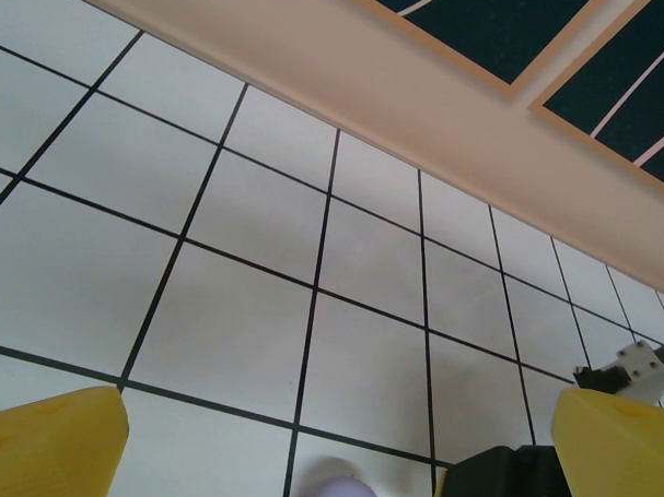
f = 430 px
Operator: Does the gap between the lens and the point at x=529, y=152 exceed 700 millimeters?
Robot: No.
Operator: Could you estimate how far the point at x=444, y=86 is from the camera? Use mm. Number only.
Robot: 436
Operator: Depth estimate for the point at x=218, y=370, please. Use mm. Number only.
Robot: 251
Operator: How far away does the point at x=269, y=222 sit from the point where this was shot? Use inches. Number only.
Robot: 13.1
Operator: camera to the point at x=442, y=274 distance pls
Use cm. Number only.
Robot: 39.5
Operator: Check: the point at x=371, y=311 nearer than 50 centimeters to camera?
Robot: Yes.
